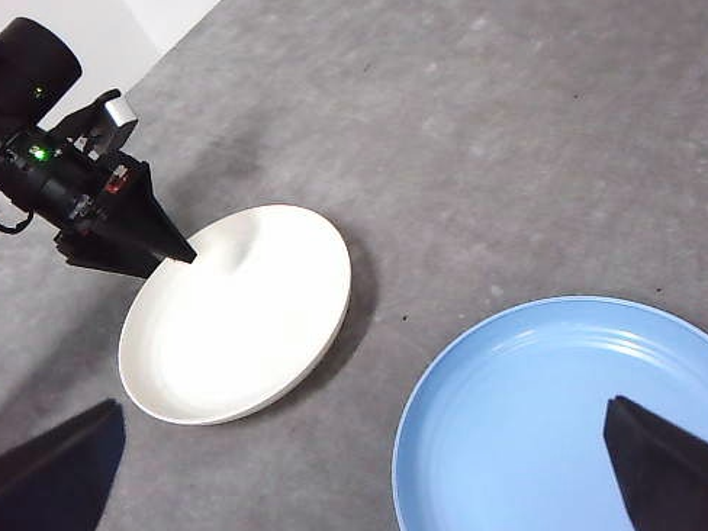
the white plate located at (x=238, y=324) depth from viewpoint: 517 millimetres
further back: the spot at pixel (x=144, y=112) or the blue plate located at (x=592, y=454): the spot at pixel (x=144, y=112)
the spot at pixel (x=450, y=55) range from camera: 625 millimetres
the spot at pixel (x=496, y=199) vs the spot at pixel (x=276, y=83) farther: the spot at pixel (x=276, y=83)
the spot at pixel (x=595, y=383) → the white plate located at (x=238, y=324) length: 270 millimetres
the spot at pixel (x=376, y=514) depth: 392 millimetres
camera range to the spot at pixel (x=200, y=132): 714 millimetres
